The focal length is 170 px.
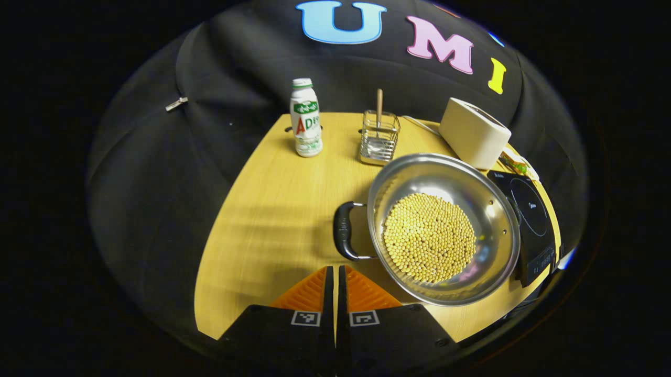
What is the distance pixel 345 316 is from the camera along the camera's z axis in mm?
67

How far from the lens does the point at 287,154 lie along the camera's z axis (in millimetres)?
386

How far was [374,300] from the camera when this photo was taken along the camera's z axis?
84 millimetres

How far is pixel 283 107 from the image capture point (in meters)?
0.563

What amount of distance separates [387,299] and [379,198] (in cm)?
17.2

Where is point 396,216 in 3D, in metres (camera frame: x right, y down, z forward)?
(0.093, 0.045, 0.263)

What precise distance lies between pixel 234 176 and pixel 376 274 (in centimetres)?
71.9

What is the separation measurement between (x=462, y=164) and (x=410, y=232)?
17.8cm

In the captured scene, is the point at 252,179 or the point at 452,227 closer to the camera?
the point at 452,227

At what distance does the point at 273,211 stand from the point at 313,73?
0.573 metres

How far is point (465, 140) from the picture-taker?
353mm

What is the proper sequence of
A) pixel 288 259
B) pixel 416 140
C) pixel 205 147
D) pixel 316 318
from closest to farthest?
pixel 316 318, pixel 288 259, pixel 416 140, pixel 205 147

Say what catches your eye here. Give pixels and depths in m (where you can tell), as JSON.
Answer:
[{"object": "black induction cooktop", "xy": [528, 208]}, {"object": "white drink bottle", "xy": [306, 119], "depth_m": 0.299}, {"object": "white toaster", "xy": [474, 133], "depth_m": 0.307}, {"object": "steel pot", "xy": [494, 220]}, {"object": "wooden-handled utensil", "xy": [379, 103], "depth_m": 0.335}]

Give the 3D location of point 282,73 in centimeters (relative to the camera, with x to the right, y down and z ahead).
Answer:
(-20.7, -49.3, 44.2)

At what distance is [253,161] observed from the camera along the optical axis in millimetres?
366

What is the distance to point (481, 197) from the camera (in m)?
0.245

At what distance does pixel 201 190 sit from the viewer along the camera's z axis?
1.691 ft
